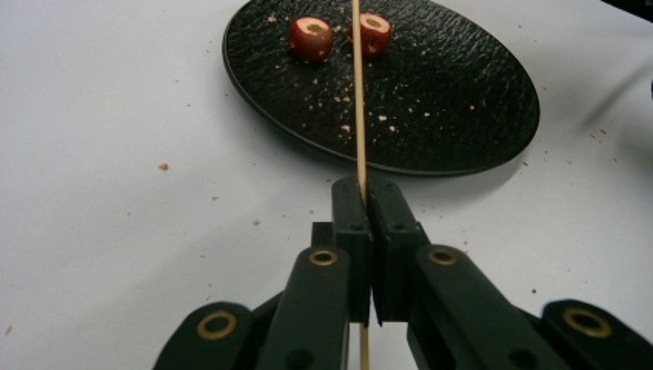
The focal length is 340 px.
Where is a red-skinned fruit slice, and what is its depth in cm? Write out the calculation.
Position in the image: (311, 33)
Opposite edges: (290, 40), (331, 40)
Span in pixels = 331 - 290 = 41 px
Real span ≈ 2.7 cm
Depth = focal length · real span / span in pixels = 340 · 2.7 / 41 = 22.4 cm
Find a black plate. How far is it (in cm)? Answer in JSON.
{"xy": [452, 105], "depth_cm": 22.0}
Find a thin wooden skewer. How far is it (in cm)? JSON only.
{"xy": [364, 184], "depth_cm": 10.5}
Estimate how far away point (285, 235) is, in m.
0.155
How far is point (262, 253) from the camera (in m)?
0.148
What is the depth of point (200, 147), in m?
0.179
